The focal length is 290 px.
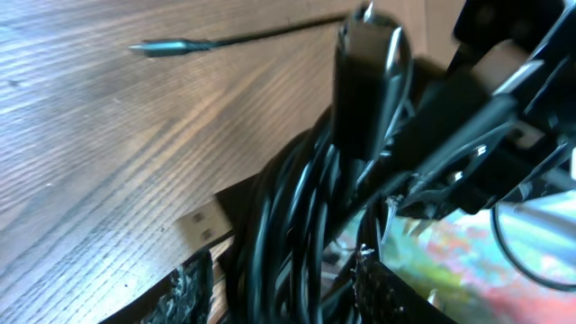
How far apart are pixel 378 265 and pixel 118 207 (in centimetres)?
20.5

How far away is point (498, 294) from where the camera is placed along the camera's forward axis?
1181mm

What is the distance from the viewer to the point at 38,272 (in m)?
0.184

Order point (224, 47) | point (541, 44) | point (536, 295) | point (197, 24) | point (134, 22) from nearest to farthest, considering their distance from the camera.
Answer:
1. point (541, 44)
2. point (134, 22)
3. point (197, 24)
4. point (224, 47)
5. point (536, 295)

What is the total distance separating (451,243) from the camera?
1.193 metres

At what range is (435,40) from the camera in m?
0.809

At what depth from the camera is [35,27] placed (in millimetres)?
171

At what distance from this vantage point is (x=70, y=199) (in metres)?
0.193

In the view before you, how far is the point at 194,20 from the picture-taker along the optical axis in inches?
9.90

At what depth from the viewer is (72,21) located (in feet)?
0.605

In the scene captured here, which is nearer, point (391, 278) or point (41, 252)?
point (391, 278)

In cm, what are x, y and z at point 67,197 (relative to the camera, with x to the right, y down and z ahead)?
(-14.6, 2.3, 19.2)

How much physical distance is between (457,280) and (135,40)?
1.469 metres

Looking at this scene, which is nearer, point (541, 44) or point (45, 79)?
point (541, 44)

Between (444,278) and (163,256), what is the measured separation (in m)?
1.381

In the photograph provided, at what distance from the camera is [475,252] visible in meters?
1.148

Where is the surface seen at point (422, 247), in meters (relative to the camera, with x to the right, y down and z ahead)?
(0.589, 0.377, 1.285)

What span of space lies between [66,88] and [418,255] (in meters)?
1.418

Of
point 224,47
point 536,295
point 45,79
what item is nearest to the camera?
point 45,79

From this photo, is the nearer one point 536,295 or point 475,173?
point 475,173

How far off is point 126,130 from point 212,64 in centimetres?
10.0

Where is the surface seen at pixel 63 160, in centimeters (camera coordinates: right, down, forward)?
(-14.7, -0.1, 18.8)

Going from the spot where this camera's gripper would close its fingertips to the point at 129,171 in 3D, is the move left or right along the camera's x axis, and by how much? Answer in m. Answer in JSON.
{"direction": "left", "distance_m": 0.120}

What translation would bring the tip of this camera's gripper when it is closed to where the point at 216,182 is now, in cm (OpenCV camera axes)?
(-7.0, -1.4, 19.2)

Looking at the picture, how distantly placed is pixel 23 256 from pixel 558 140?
0.323 m

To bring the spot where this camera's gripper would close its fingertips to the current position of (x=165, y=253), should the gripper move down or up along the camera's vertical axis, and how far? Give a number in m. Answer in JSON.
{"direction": "down", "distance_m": 0.045}

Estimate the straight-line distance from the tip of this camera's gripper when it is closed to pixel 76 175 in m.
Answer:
0.175
